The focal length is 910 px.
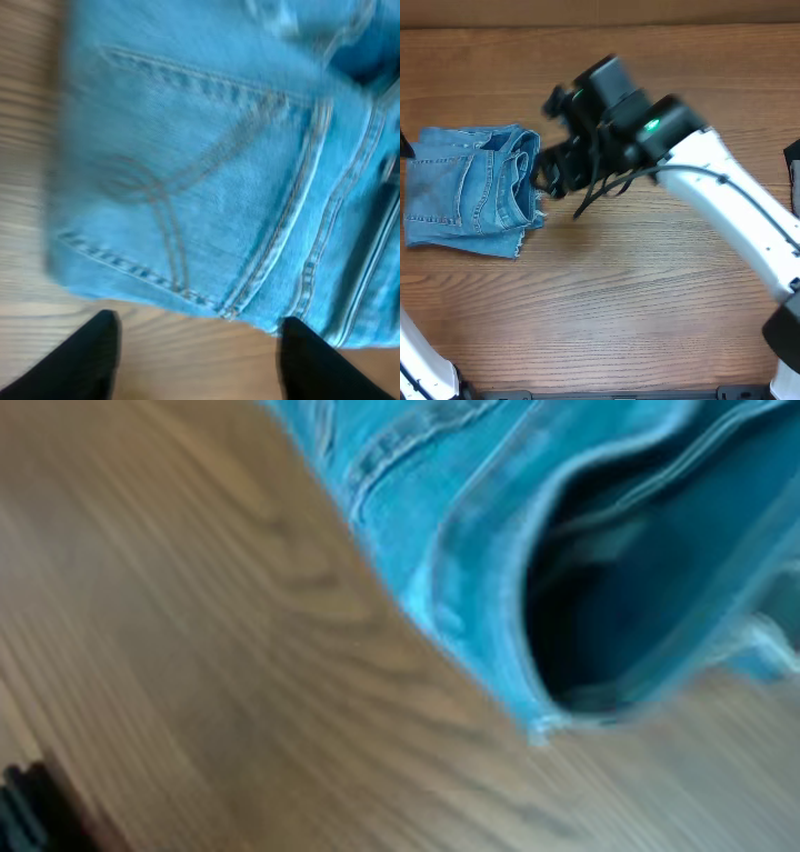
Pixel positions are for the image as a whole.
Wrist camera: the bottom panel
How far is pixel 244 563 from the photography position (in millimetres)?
416

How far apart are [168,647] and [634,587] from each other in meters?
0.273

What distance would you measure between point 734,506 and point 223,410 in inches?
10.72

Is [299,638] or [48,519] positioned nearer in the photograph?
[299,638]

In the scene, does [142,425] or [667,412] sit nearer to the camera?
[667,412]

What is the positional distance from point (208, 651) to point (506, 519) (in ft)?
0.844

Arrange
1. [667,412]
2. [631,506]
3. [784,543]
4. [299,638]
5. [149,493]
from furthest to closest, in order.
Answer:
[149,493], [299,638], [631,506], [784,543], [667,412]

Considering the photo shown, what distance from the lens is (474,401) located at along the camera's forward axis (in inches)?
9.06

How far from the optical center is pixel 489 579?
0.674 ft

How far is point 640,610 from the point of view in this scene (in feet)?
0.769

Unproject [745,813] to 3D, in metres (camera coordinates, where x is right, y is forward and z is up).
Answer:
(0.109, 0.275, -0.059)

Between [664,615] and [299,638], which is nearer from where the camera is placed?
[664,615]

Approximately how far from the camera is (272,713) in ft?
1.331

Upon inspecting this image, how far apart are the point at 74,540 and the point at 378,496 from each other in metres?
0.294

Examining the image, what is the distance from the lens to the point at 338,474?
10.51 inches

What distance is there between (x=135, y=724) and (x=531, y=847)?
0.738 ft

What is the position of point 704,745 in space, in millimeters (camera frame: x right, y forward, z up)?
(98, 284, -38)

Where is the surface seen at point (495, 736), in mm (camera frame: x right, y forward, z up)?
(36, 334, -40)

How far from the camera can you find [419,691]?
0.355 meters

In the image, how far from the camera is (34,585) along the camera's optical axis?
51.9cm

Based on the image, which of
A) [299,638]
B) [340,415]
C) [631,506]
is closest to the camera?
[631,506]

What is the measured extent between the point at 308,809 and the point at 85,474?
8.77 inches

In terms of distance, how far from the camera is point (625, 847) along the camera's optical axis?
0.301 m
